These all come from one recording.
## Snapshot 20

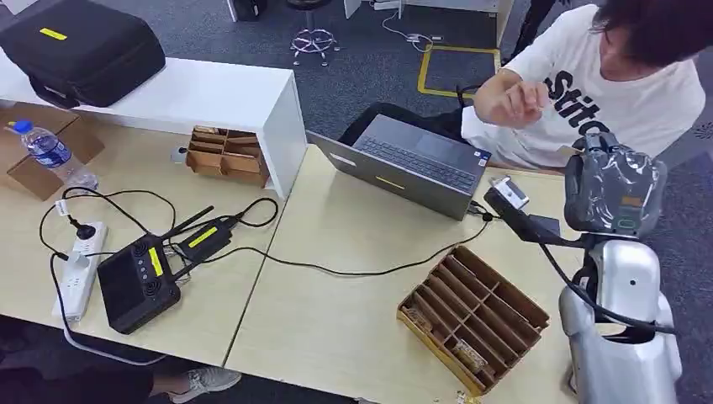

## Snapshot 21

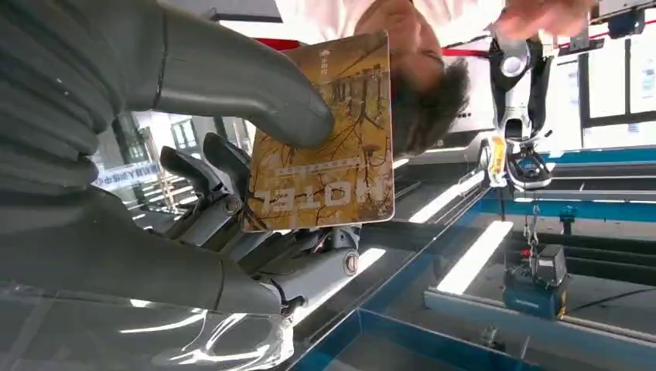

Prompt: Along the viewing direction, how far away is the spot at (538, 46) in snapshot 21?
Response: 1.51 metres

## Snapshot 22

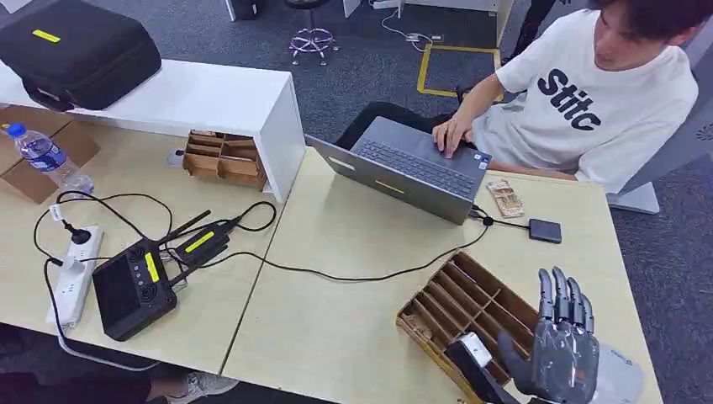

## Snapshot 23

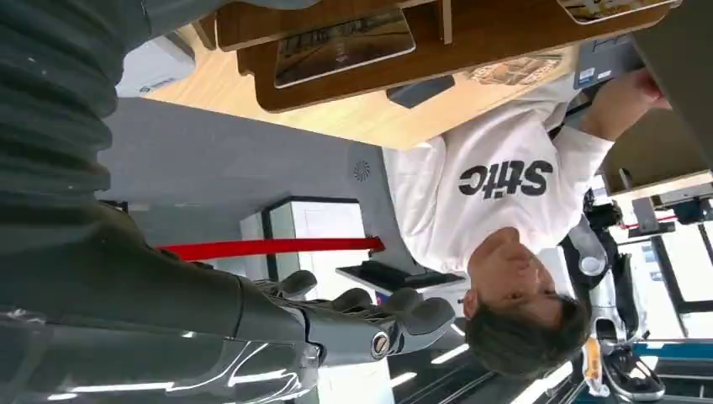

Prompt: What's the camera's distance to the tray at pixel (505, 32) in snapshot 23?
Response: 0.17 metres

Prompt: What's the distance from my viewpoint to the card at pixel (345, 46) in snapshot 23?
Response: 0.15 metres

